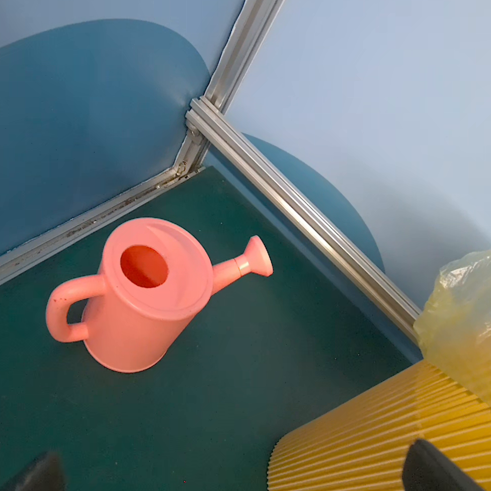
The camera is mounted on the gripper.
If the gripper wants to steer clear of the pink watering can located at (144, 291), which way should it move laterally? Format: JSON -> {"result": "right"}
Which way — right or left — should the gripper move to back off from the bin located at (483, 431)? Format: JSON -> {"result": "left"}
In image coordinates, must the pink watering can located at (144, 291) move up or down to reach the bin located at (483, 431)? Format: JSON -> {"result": "down"}
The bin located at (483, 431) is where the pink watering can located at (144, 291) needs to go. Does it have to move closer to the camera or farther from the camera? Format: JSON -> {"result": "closer"}
